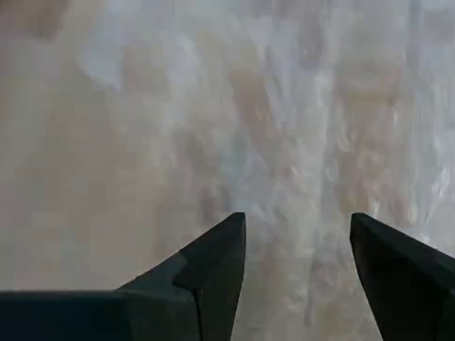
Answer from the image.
In this wrist-cam shot, is the bubble wrap sheet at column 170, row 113 on the left or the right side of the fingers? Format: JSON
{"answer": "left"}

Does pointing the jaws straight at the bubble wrap sheet require an upward or a downward shift in the gripper camera image? Format: JSON
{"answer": "up"}

How far from the camera would you say the bubble wrap sheet is? Answer in metres. Format: JSON
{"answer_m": 0.164}

